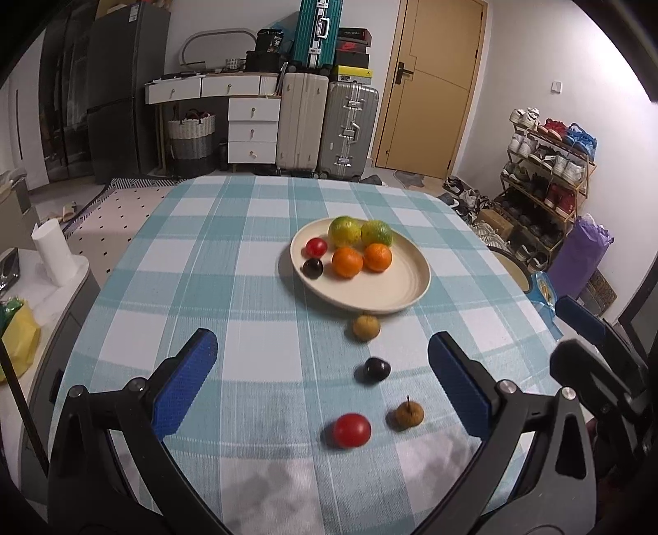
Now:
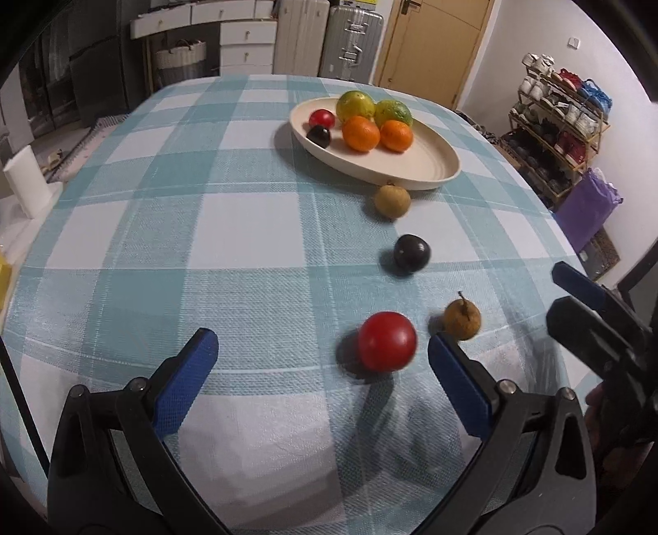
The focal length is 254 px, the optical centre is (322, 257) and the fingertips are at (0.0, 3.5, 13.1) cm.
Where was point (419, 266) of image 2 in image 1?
[381, 378]
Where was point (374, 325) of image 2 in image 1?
[343, 421]
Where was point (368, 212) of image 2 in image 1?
[348, 336]
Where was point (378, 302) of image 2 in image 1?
[351, 403]
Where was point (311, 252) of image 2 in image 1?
[306, 369]
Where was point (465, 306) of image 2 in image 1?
[409, 407]
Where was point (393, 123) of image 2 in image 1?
[375, 247]
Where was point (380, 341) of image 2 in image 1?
[346, 432]
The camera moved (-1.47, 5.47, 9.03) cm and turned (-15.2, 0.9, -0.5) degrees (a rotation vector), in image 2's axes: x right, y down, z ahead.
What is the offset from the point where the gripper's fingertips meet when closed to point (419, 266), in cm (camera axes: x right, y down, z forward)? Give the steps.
Match in image 1: (381, 378)
Lens distortion: noticeable, but triangulation still works here
Corrected for the turn = (381, 378) rotated by (15.2, -0.9, 0.5) degrees = (371, 303)
Parallax in x = 371 − 419 = -48 px
Pixels from centre = 371 − 322 = 49 px
Depth = (focal length × move right − pixels from centre × move ahead) ÷ parallax = (254 × (-1.47) − 49 × 9.03) ÷ (-48) = (-373.38 − 442.47) ÷ (-48) = -815.85 ÷ (-48) = 17.0 cm
Right of the camera ≈ 6.8 cm
Down from the camera ≈ 0.6 cm
Offset = (right, down, depth) − fingertips = (6.8, 0.6, 17.0) − (0.0, 3.5, 13.1) = (6.8, -2.9, 3.9) cm
Is that point where the fingertips would close? no
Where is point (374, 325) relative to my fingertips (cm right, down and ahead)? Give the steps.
Match in image 1: (343, 421)
Lens distortion: noticeable, but triangulation still works here
Corrected for the turn = (343, 421) rotated by (15.2, -0.9, 0.5) degrees = (336, 338)
Parallax in x = 336 − 374 = -38 px
Pixels from centre = 336 − 322 = 14 px
Depth = (focal length × move right − pixels from centre × move ahead) ÷ parallax = (254 × (-1.47) − 14 × 9.03) ÷ (-38) = (-373.38 − 126.42) ÷ (-38) = -499.8 ÷ (-38) = 13.2 cm
Right of the camera ≈ 2.8 cm
Down from the camera ≈ 3.6 cm
Offset = (right, down, depth) − fingertips = (2.8, 3.6, 13.2) − (0.0, 3.5, 13.1) = (2.8, 0.1, 0.1) cm
Is that point where the fingertips would close? maybe
